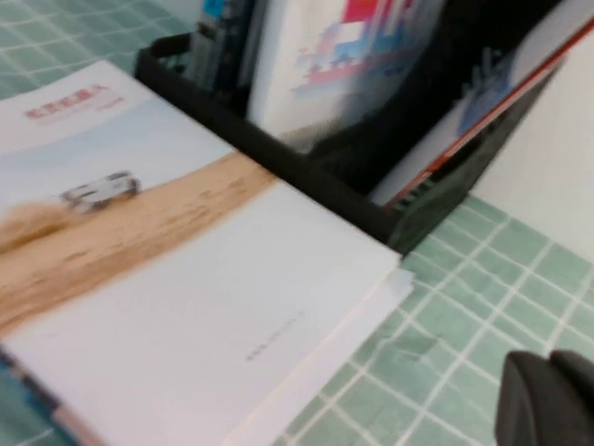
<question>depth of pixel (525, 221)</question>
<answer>60.4cm</answer>
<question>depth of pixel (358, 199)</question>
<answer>39.4cm</answer>
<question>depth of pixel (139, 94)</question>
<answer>44.2cm</answer>
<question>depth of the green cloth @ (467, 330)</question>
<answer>46.1cm</answer>
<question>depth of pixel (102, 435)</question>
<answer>25.2cm</answer>
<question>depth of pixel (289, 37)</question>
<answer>39.9cm</answer>
